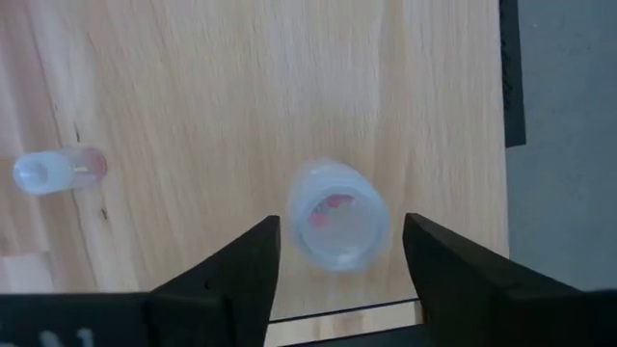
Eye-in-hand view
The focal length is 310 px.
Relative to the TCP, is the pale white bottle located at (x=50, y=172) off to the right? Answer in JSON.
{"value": false}
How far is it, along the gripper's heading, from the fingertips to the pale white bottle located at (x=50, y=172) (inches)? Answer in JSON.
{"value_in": 4.9}
